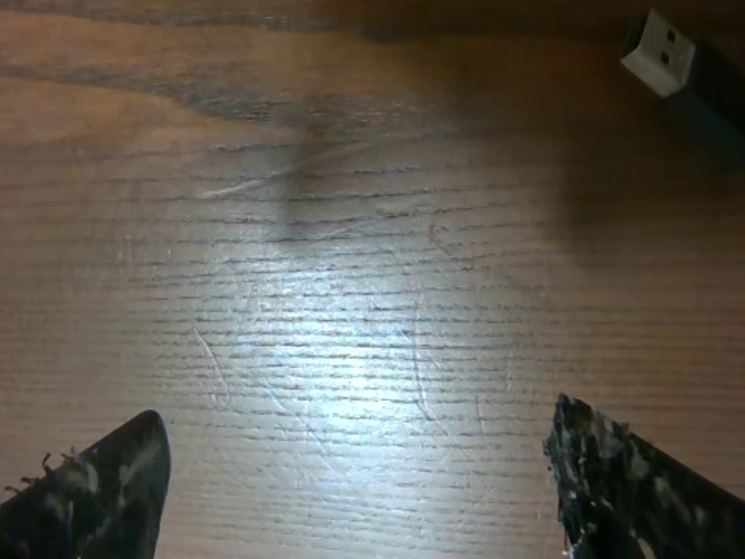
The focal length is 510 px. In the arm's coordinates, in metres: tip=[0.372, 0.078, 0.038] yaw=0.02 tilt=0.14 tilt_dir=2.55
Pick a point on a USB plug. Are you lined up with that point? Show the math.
USB plug: pixel (665, 52)
Going straight down, the gripper lands at: (366, 342)
Gap right in the picture: about 0.055 m
Gap up in the picture: about 0.073 m
Picture right, in the arm's axes = (cos(yaw), sin(yaw)) = (cos(0.02), sin(0.02)) = (1.000, 0.020)
Picture up, in the arm's axes = (-sin(yaw), cos(yaw)) = (-0.020, 1.000)
Move = gap right * picture right + gap up * picture up = 0.055 * (1.000, 0.020) + 0.073 * (-0.020, 1.000) = (0.054, 0.074) m
Goal = tip + move = (0.372, 0.078) + (0.054, 0.074) = (0.426, 0.152) m
Distance to move = sqrt(0.054^2 + 0.074^2) = 0.092 m
Lined up (within 0.02 m)? 0.092 >= 0.02, so no
